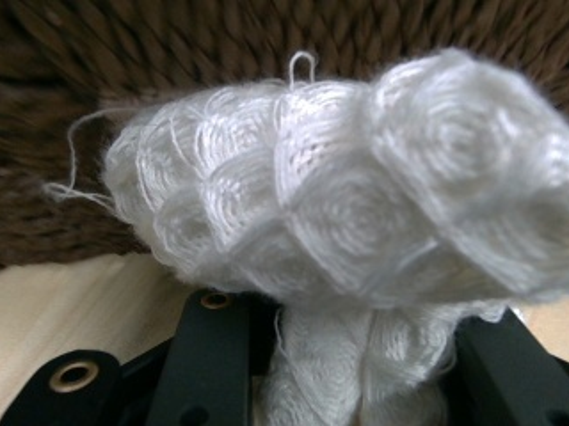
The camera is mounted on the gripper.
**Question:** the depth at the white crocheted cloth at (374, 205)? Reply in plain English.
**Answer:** I'd say 0.051m.

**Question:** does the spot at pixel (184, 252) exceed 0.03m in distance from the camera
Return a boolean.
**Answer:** True

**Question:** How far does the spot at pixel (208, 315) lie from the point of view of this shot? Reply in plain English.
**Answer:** Close to 0.070m.

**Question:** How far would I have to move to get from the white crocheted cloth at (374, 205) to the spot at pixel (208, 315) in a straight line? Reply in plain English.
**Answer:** Roughly 0.037m.

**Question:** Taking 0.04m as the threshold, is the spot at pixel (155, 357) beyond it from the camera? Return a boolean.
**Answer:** True

